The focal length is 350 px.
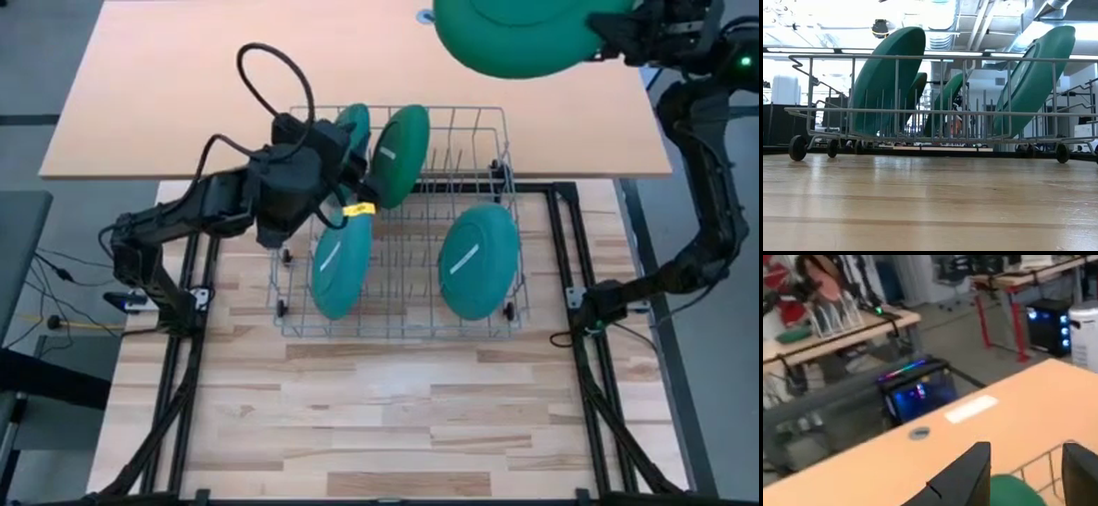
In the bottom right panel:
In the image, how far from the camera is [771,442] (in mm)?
2417

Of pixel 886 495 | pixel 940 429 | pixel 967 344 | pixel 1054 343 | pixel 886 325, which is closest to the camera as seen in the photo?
pixel 886 495

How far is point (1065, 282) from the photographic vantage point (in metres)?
3.476

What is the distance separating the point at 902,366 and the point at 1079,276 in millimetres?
2098

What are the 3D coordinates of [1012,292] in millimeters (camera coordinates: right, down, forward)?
(754, -808, 3187)

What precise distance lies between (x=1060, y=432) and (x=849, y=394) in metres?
1.853

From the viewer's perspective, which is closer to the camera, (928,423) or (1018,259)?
(928,423)

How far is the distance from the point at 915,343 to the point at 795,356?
77.3 cm

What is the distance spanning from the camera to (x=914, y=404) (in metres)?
2.394

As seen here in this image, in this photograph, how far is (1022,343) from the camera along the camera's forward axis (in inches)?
130.29

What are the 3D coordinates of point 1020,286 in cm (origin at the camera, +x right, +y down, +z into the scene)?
(77.8, -82.1, 300.4)

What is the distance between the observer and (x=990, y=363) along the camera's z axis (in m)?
3.413

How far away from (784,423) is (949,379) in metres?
1.186

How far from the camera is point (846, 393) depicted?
100.31 inches

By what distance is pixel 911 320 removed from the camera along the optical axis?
2475mm

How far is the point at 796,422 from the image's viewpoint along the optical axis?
2.685 meters

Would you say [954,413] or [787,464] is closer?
[954,413]

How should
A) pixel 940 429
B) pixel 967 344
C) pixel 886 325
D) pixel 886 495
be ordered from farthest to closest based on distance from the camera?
1. pixel 967 344
2. pixel 886 325
3. pixel 940 429
4. pixel 886 495

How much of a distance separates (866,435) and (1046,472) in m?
1.973

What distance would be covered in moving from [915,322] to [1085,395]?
5.273 ft

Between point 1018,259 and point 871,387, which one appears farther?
point 1018,259

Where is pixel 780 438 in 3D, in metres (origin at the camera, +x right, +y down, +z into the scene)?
(-1.018, 0.402, 2.618)

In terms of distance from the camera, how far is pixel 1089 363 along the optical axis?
1517mm
